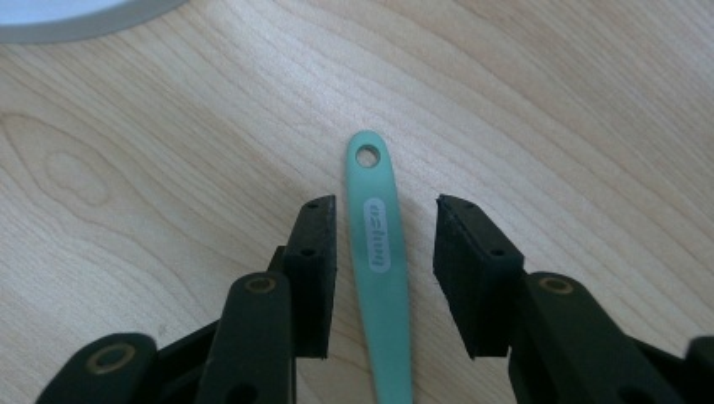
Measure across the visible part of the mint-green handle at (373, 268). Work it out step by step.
Physical size ≈ 1.8 cm
Endpoints: (353, 270), (405, 265)
Size in pixels = √((405 − 353)² + (270 − 265)²) = 52 px
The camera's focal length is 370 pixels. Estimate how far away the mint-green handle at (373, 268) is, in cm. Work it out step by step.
Distance from the camera = focal length × physical size ÷ size in pixels = 370 × 1.8 ÷ 52 = 12.8 cm
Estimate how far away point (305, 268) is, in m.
0.07
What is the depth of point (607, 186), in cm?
13.1
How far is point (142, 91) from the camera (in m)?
0.12
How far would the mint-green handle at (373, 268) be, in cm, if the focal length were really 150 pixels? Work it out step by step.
Distance from the camera = focal length × physical size ÷ size in pixels = 150 × 1.8 ÷ 52 = 5.2 cm
